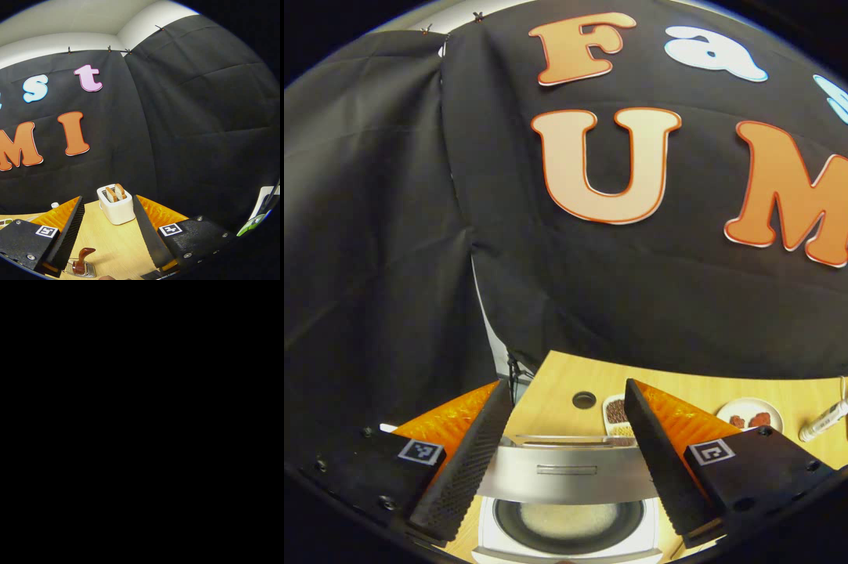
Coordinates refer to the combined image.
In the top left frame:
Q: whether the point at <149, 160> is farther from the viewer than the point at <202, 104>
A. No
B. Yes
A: B
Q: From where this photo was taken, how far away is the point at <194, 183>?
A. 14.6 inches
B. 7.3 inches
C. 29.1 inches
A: C
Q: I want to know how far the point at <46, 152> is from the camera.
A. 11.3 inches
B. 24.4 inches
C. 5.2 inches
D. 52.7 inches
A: B
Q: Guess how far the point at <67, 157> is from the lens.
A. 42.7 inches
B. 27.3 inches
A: B
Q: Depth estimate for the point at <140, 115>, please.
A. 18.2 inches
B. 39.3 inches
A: B
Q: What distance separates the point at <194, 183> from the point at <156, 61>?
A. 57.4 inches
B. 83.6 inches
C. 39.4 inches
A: C
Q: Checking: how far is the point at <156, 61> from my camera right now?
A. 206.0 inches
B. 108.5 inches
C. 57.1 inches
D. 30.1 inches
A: D
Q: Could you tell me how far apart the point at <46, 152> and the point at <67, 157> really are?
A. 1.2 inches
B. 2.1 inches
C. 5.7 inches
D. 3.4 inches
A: C
